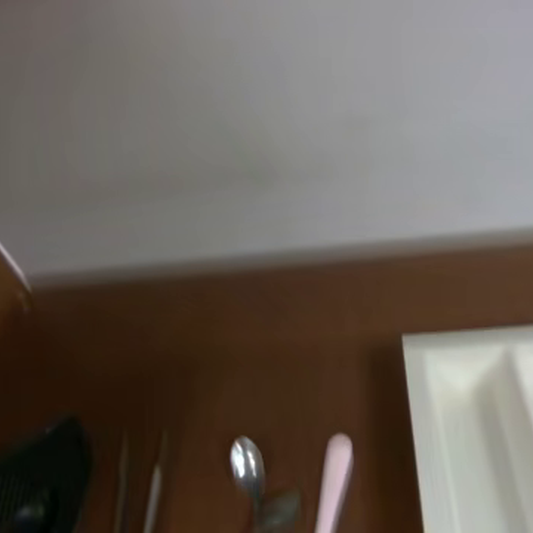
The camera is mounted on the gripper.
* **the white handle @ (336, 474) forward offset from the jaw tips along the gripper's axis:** 22 centimetres
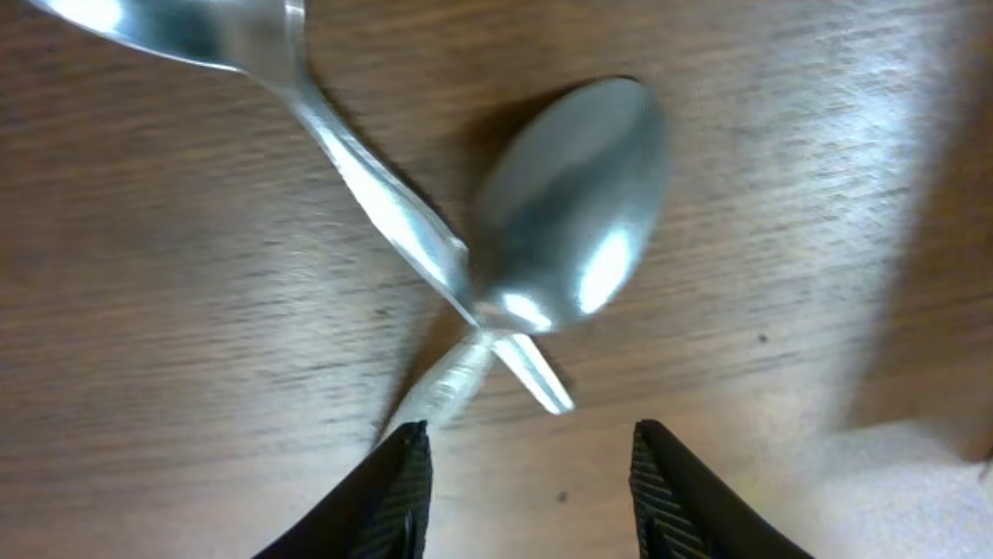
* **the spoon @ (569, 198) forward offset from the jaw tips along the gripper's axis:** 1 centimetre
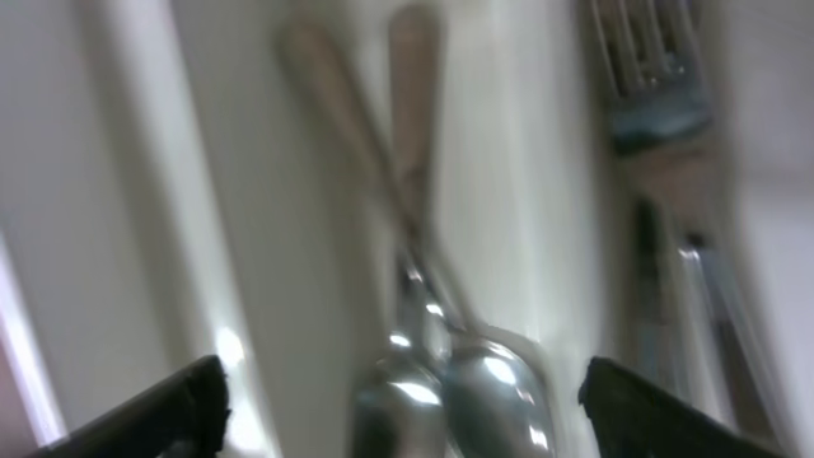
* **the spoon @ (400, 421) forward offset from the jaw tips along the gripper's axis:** 5 centimetres
